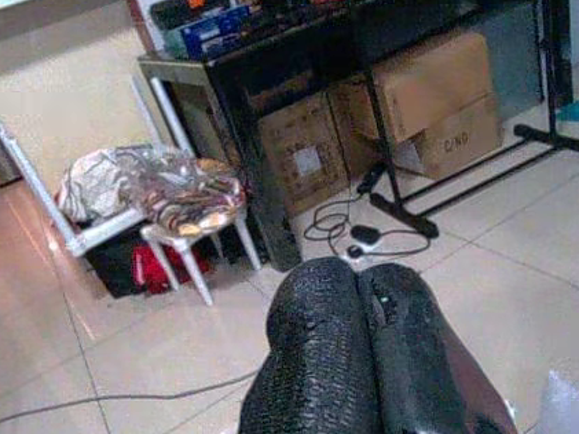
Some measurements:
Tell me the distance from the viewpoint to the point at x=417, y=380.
It's about 6.3 centimeters away.

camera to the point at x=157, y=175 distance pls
Its depth is about 156.1 centimeters.

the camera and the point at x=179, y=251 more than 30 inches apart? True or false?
true

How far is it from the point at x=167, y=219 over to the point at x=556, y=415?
I'd say 122.0 centimeters.

